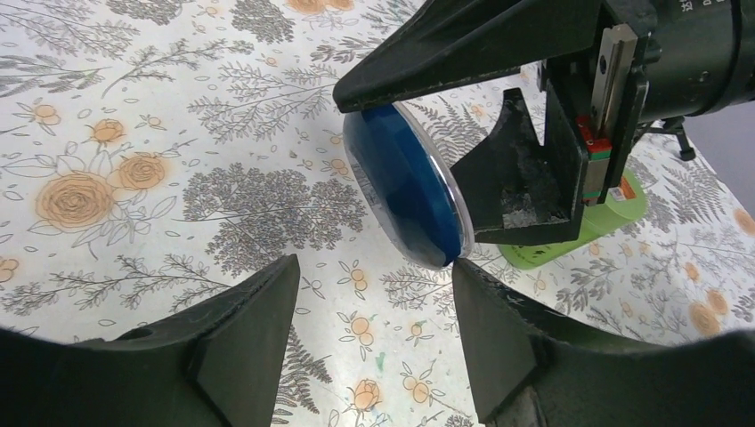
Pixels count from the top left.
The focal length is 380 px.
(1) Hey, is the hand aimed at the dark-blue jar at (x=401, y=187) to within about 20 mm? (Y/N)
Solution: N
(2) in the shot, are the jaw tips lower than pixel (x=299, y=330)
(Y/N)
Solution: N
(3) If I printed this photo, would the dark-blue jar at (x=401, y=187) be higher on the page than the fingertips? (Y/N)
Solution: Y
